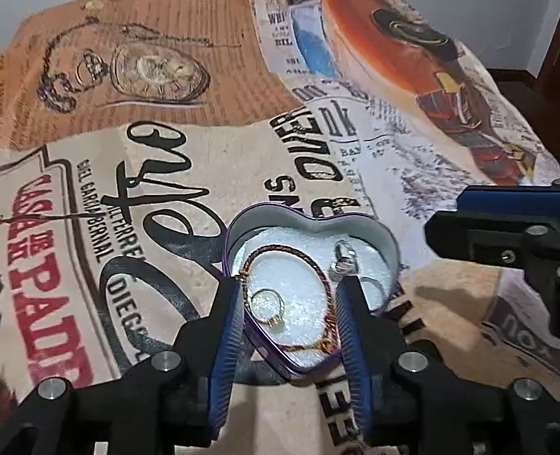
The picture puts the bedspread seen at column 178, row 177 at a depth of 12 inches.
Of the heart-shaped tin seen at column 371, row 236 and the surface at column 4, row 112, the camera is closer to the heart-shaped tin seen at column 371, row 236.
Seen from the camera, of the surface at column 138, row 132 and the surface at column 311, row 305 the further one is the surface at column 138, row 132.
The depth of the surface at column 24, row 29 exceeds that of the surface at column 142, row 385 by 14 inches.
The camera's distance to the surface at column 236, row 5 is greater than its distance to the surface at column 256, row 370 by 15 inches.
